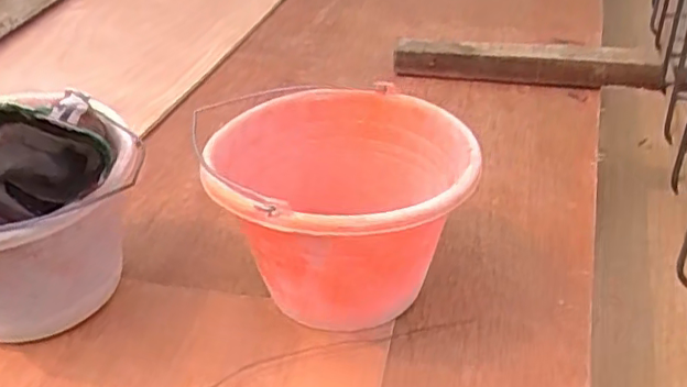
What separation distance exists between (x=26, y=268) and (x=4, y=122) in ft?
0.452

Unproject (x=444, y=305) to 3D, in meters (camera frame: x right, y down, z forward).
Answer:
(0.102, 0.113, 0.663)

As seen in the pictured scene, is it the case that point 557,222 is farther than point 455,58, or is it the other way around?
point 455,58

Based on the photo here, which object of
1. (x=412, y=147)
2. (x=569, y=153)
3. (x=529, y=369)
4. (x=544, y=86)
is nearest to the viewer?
(x=529, y=369)

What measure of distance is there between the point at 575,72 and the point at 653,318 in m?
0.413

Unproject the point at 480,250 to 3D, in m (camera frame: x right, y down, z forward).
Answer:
(0.154, 0.064, 0.735)

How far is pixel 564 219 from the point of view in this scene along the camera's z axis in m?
0.791

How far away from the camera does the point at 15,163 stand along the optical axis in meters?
0.539

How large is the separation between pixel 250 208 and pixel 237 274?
194 mm

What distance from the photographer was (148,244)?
30.98 inches

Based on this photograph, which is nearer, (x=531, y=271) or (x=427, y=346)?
(x=427, y=346)

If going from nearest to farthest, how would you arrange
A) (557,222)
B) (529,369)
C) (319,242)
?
(319,242) < (529,369) < (557,222)

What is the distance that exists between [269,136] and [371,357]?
0.845 ft

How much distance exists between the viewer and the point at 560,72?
1081 millimetres

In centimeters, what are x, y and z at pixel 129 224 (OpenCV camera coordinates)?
(-27.1, 4.0, 82.8)

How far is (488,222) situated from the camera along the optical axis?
0.782m

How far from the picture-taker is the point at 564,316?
658mm

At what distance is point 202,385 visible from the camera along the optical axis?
1.917ft

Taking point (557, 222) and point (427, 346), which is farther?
point (557, 222)

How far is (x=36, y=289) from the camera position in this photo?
58.8 centimetres

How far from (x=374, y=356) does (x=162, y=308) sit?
9.05 inches

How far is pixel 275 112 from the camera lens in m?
0.698

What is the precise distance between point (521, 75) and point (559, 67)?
7.0cm
